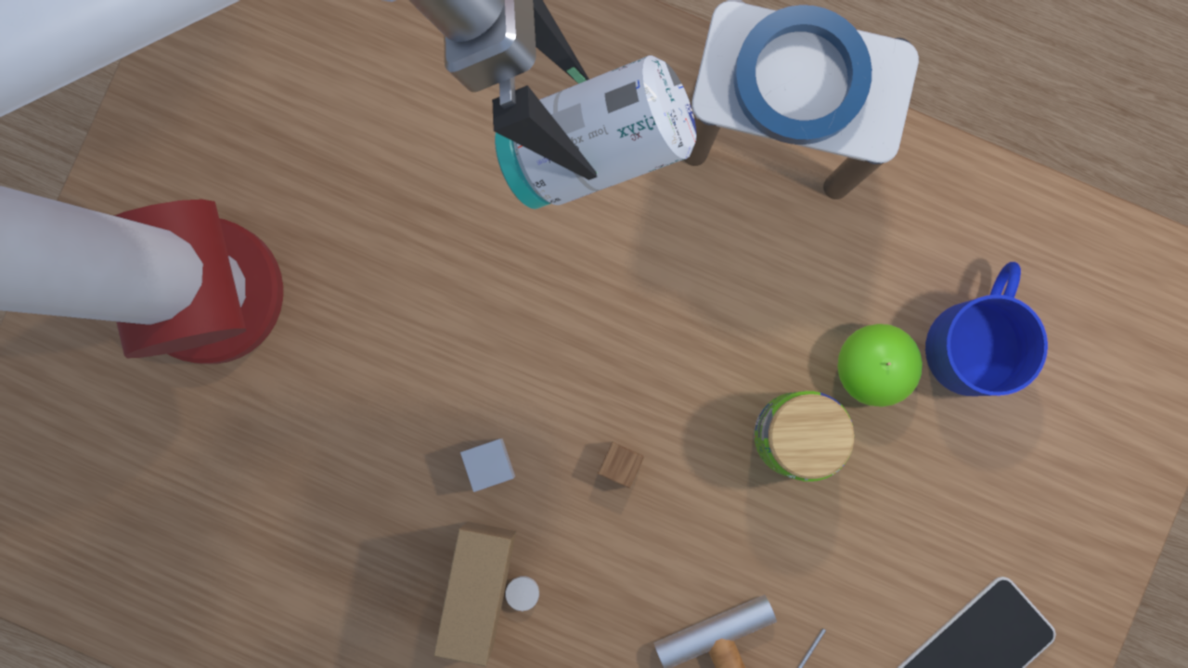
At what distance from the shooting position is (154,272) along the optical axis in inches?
44.13

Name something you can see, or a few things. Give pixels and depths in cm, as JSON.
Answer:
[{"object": "jar", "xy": [607, 132], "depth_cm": 102.5}, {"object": "cube", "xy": [620, 465], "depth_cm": 135.8}]

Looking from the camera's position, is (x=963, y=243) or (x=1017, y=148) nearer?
(x=963, y=243)

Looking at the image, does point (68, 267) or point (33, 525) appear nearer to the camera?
point (68, 267)

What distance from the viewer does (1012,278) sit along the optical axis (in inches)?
52.10

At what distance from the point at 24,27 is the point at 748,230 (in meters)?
0.812

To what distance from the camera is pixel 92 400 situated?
1392mm

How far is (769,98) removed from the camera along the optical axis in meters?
1.203

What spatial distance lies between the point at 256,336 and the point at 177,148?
0.648 feet

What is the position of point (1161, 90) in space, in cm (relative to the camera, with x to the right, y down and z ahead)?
(82.1, -35.3, 218.5)

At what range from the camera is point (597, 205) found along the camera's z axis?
4.598ft

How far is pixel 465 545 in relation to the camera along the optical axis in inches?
50.93

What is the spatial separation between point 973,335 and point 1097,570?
0.243 meters

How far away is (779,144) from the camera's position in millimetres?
1405

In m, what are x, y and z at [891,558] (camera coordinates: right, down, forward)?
(0.273, 0.206, 1.385)

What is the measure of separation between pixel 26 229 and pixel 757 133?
563mm

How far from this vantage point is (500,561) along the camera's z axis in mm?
1293

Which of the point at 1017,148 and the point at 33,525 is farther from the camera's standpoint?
the point at 1017,148
